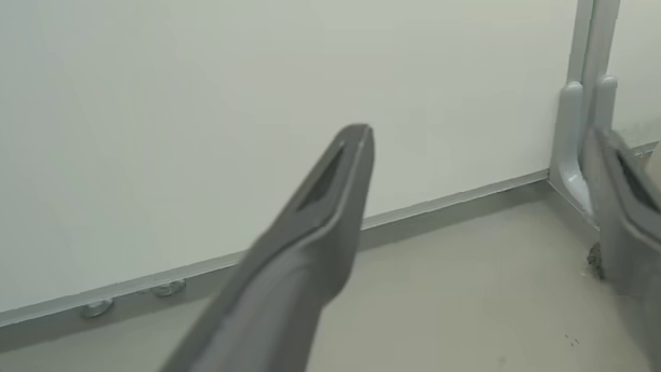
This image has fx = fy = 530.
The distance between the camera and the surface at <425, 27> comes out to 60.3 cm.
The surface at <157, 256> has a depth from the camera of 69.2 cm.
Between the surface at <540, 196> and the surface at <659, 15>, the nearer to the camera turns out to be the surface at <659, 15>.
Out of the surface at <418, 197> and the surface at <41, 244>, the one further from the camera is the surface at <418, 197>.
